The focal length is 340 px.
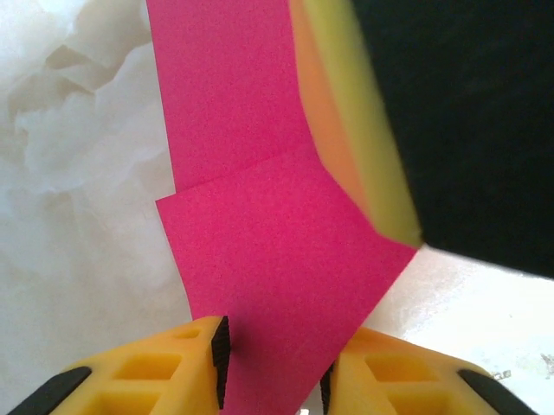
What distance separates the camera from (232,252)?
98 mm

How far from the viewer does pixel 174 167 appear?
0.350 ft

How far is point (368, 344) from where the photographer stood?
2.93 inches

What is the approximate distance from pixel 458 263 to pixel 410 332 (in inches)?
0.96

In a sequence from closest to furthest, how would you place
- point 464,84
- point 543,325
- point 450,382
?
1. point 464,84
2. point 450,382
3. point 543,325

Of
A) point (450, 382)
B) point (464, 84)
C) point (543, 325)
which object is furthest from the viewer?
point (543, 325)

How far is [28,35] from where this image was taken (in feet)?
0.37

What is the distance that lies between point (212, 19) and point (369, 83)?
94 millimetres

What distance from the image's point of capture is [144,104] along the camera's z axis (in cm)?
10.8

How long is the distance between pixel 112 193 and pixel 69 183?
0.051 ft

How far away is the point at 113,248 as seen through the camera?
0.11 metres

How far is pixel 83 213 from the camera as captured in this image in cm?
11.1

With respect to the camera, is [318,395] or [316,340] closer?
[316,340]

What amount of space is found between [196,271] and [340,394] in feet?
0.18

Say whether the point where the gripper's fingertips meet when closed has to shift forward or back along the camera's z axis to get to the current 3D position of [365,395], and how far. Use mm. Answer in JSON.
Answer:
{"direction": "back", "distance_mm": 37}

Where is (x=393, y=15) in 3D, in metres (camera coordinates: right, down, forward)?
(0.009, -0.015, 0.026)

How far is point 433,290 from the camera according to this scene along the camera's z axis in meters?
0.10

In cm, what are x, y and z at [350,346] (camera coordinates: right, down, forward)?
(1.7, 3.0, 7.4)

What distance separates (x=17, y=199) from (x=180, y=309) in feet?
0.22

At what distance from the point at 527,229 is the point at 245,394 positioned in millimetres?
88

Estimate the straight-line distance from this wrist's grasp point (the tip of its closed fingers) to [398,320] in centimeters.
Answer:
3.7

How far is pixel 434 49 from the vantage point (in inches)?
0.95

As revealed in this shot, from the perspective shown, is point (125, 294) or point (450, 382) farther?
point (125, 294)

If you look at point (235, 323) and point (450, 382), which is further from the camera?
point (235, 323)

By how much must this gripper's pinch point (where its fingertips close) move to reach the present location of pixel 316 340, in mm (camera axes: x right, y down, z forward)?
(10, -4, -15)

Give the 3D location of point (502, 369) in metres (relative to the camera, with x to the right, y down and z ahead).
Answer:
(0.066, 0.045, 0.096)

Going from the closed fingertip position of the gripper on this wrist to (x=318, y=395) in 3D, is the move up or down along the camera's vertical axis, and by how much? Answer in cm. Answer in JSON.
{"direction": "down", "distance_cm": 2.2}
